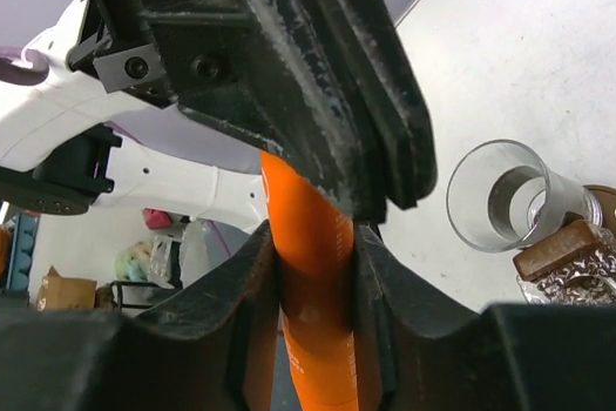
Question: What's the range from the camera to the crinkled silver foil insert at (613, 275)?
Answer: 29.7 centimeters

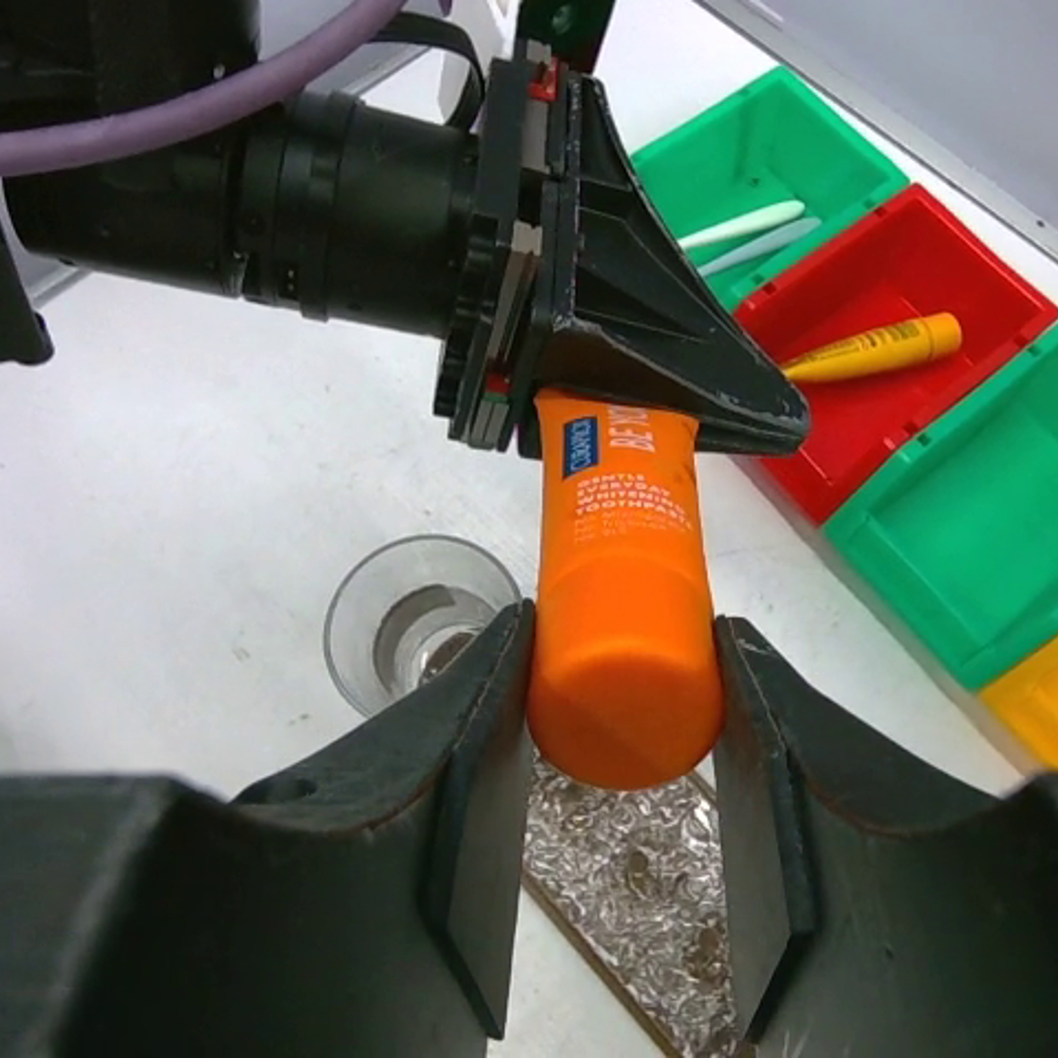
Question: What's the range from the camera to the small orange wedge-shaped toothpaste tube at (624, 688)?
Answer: 12.2 centimeters

